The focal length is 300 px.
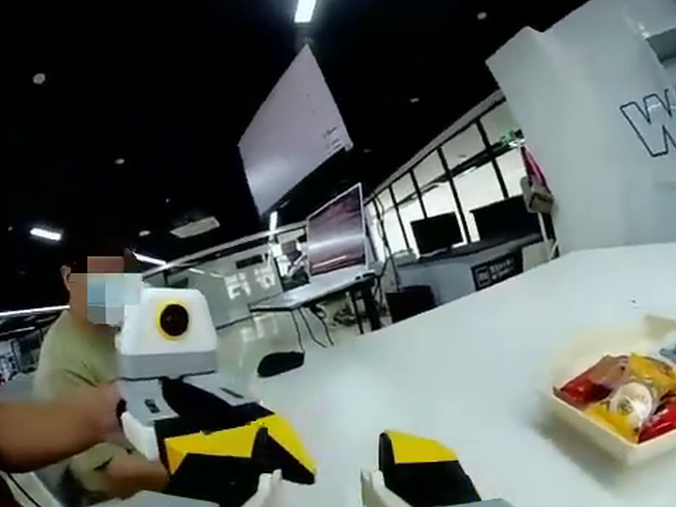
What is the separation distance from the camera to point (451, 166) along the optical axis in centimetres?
422.8

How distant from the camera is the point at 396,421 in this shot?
0.27m

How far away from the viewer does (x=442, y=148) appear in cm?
428.1

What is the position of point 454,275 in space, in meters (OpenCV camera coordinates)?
(0.953, 0.157, 2.305)

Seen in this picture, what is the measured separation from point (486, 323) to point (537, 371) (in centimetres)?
23.0

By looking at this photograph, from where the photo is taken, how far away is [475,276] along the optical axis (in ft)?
6.99

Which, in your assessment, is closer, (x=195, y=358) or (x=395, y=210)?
(x=195, y=358)

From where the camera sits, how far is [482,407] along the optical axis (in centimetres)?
23.9

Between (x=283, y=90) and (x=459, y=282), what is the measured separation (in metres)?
1.98

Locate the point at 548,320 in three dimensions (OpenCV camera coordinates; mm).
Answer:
(347, 94, 389)

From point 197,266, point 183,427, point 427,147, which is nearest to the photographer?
point 183,427

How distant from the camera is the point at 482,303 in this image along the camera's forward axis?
636mm

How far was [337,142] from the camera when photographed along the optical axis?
2.285ft

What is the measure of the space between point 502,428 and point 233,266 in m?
5.64

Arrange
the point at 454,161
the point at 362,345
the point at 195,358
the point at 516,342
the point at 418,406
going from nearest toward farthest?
the point at 195,358, the point at 418,406, the point at 516,342, the point at 362,345, the point at 454,161

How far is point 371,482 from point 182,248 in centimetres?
602.9

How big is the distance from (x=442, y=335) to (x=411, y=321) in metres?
0.16

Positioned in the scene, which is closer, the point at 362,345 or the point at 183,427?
the point at 183,427

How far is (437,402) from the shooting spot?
11.06 inches

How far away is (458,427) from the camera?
0.22 meters

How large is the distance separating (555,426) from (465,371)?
17.1 centimetres

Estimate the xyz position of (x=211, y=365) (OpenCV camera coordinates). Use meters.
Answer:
(-0.094, 0.082, 0.196)

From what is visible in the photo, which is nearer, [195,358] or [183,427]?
[183,427]
